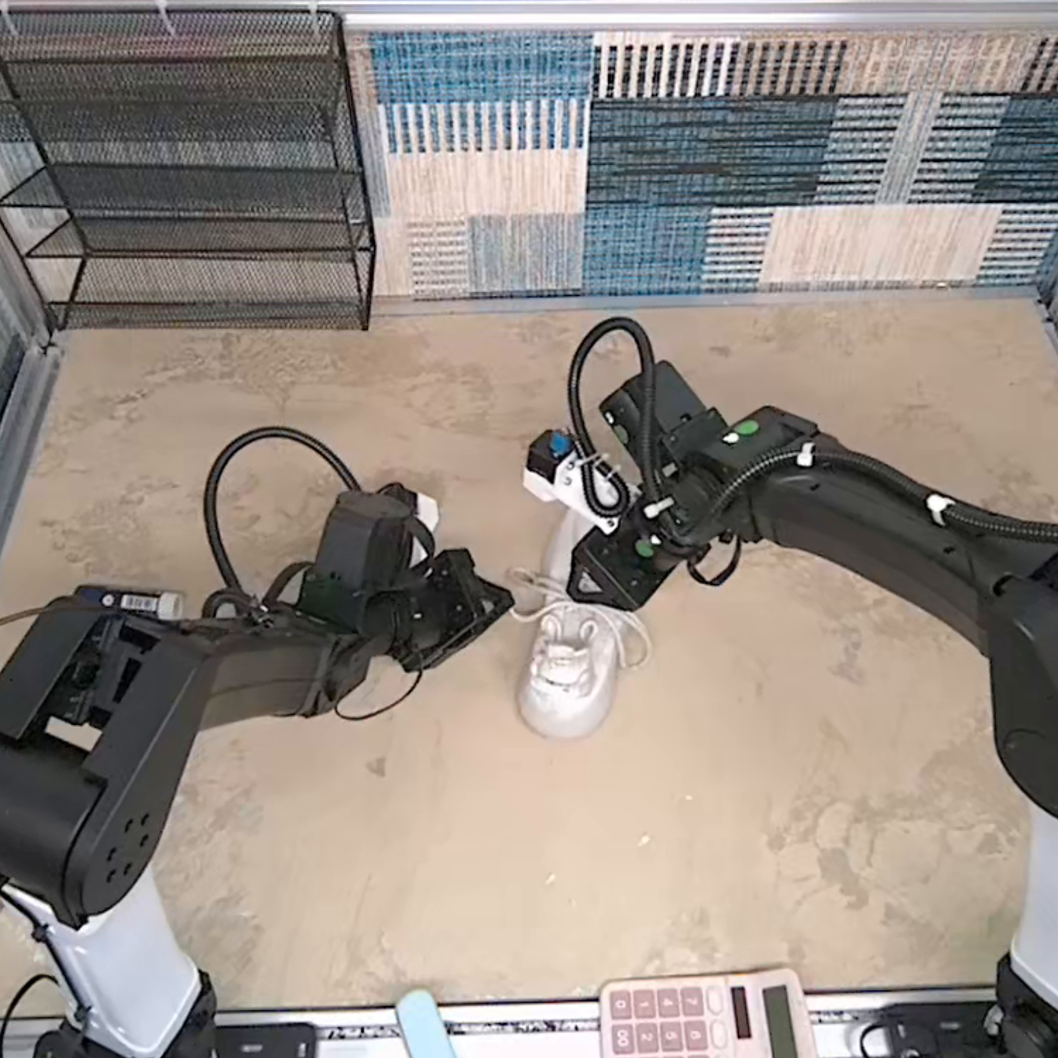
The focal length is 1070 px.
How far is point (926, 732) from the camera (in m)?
0.903
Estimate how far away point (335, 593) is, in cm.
76.9
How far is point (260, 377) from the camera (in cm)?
116.9
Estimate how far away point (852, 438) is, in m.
1.107
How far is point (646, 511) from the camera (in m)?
0.714
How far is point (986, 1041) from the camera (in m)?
0.759
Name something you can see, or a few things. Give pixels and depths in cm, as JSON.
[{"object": "pink calculator", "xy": [735, 1053], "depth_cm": 73.9}]
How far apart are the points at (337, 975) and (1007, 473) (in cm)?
77.3
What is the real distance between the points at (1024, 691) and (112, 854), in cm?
43.2
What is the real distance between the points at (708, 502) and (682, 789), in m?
0.322
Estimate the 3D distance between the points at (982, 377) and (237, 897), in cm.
89.1
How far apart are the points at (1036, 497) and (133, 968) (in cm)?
88.9
